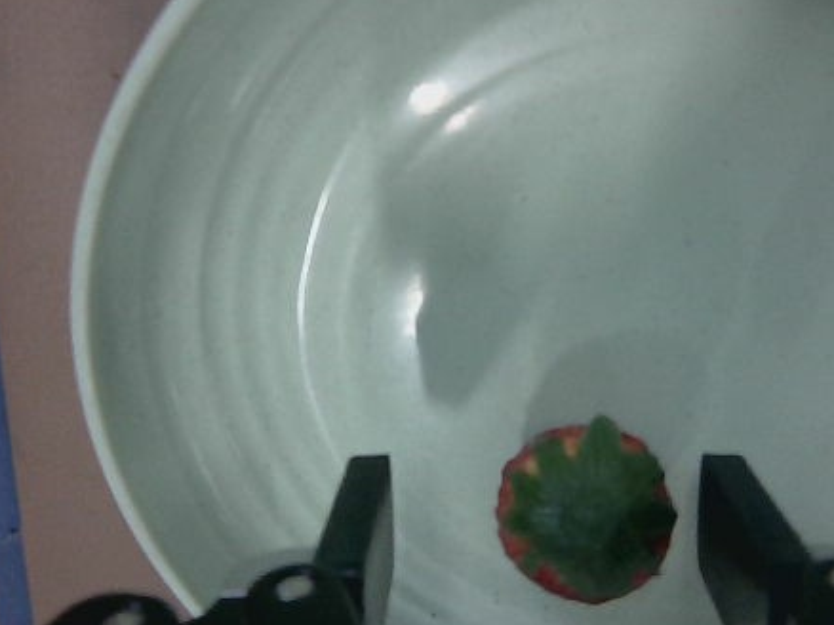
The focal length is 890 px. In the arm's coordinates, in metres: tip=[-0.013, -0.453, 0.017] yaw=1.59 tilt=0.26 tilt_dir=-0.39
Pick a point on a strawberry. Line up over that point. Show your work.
Strawberry: at (585, 513)
Going straight down, the gripper lands at: (548, 505)
Error right in the picture ≈ 0.007 m
Error up in the picture ≈ 0.005 m
Picture right, in the arm's axes = (cos(yaw), sin(yaw)) = (cos(1.59), sin(1.59)) = (-0.019, 1.000)
Picture up, in the arm's axes = (-sin(yaw), cos(yaw)) = (-1.000, -0.019)
Move = error right · picture right + error up · picture up = 0.007 · (-0.019, 1.000) + 0.005 · (-1.000, -0.019) = (-0.005, 0.007) m
Goal = tip + move = (-0.013, -0.453) + (-0.005, 0.007) = (-0.018, -0.446) m
Distance to move = √((-0.005)² + 0.007²) = 0.009 m
Already lined up (within 0.02 m)? 0.009 < 0.02, so yes
